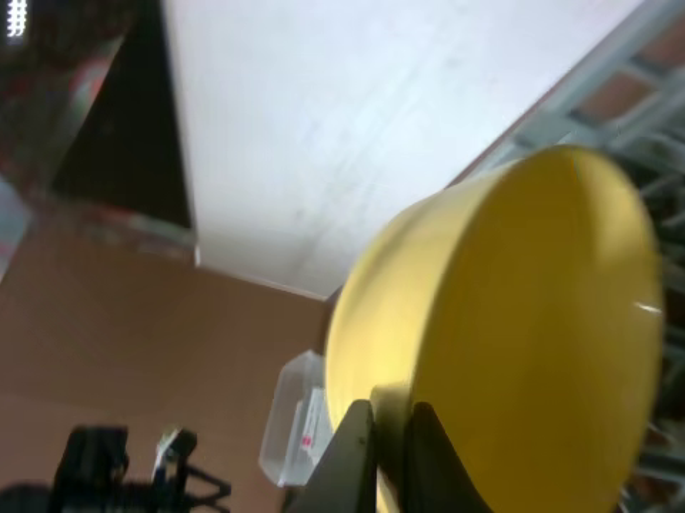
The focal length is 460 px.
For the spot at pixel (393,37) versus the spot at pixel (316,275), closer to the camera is the spot at pixel (393,37).
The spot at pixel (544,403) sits 16.7 centimetres from the camera.
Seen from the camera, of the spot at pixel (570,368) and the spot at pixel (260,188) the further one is the spot at pixel (260,188).
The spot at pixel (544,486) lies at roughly 15.2 centimetres from the camera.
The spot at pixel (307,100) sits 54.9 centimetres from the camera.
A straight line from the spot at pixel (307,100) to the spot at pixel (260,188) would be 26.0 centimetres long.
